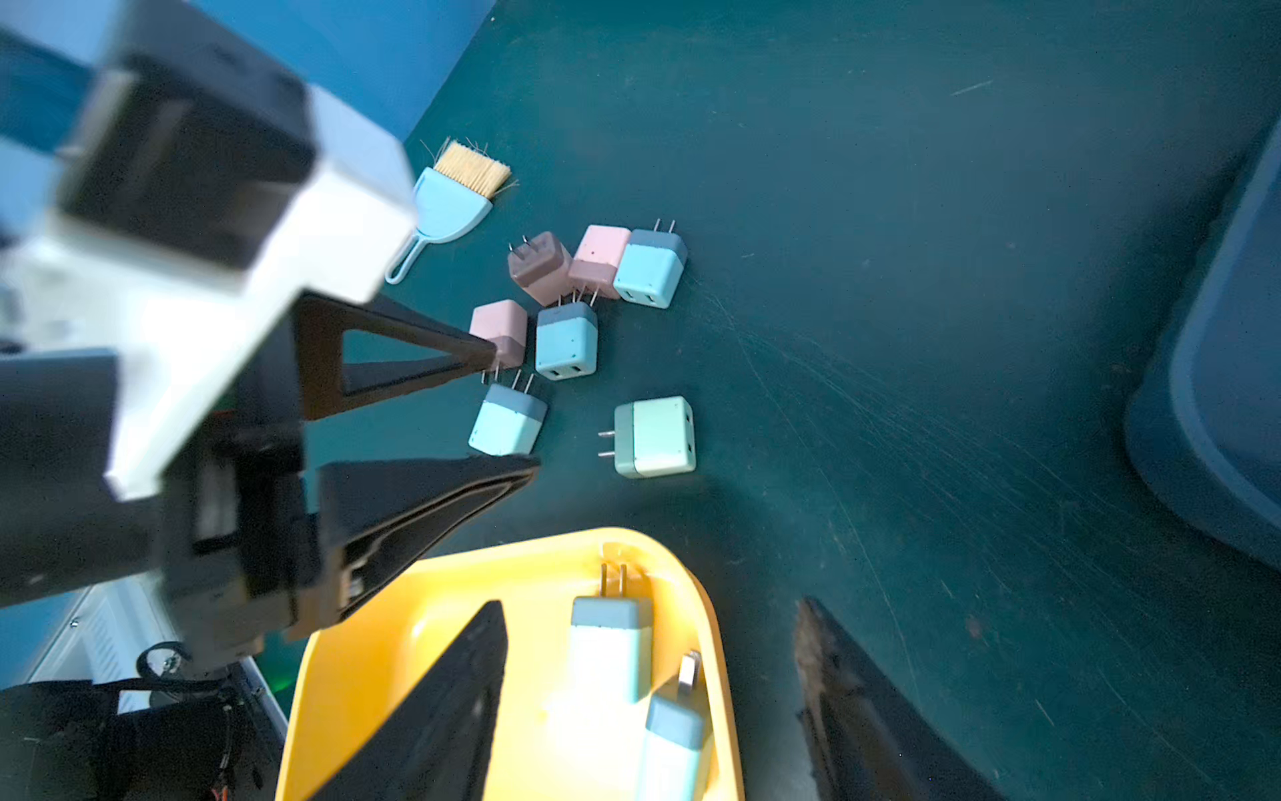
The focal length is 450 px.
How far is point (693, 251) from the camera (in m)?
0.34
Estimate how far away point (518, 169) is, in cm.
45.4
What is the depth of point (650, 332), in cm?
33.0
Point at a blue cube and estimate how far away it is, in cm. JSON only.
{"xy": [567, 324], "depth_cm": 32.6}
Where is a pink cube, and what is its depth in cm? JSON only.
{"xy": [500, 321], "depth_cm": 35.2}
